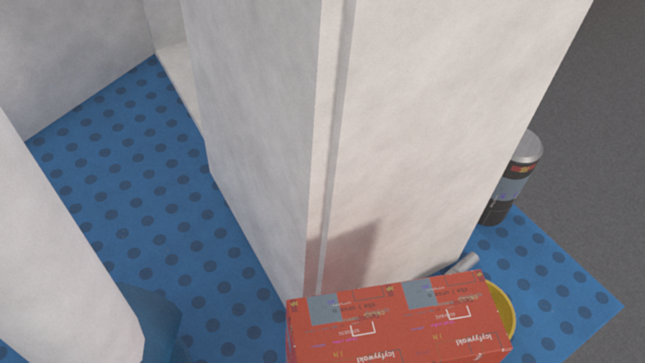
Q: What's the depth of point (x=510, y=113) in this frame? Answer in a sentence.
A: Looking through the camera, point (x=510, y=113) is about 428 millimeters away.
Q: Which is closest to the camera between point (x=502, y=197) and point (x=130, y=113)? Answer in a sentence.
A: In the comparison between point (x=502, y=197) and point (x=130, y=113), the closer to the camera is point (x=502, y=197).
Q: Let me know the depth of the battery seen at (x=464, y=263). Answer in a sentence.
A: The camera is separated from the battery seen at (x=464, y=263) by 634 millimeters.
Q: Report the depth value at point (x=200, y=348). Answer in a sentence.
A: Point (x=200, y=348) is at a depth of 572 millimeters.
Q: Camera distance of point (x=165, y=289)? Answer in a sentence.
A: The camera is separated from point (x=165, y=289) by 609 millimeters.
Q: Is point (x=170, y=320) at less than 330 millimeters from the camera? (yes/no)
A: No.
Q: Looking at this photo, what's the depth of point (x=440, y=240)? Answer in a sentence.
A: Along the camera's viewing axis, point (x=440, y=240) is 565 millimeters out.
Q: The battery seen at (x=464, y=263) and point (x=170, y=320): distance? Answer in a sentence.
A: The battery seen at (x=464, y=263) and point (x=170, y=320) sit about 336 millimeters from each other.
